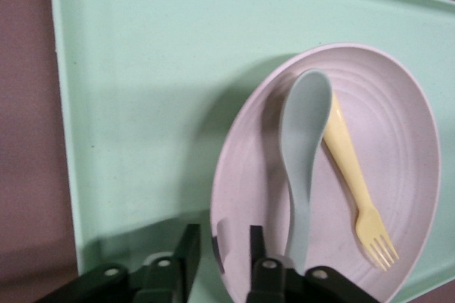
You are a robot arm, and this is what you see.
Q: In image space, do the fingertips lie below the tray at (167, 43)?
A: Yes.
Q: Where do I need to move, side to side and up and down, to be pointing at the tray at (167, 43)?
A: Left by 30 millimeters, up by 117 millimeters.
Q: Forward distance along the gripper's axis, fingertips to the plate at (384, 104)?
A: 58 millimeters.
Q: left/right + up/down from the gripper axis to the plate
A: Right by 115 millimeters, up by 86 millimeters.
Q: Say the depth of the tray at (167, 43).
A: 156 millimeters.
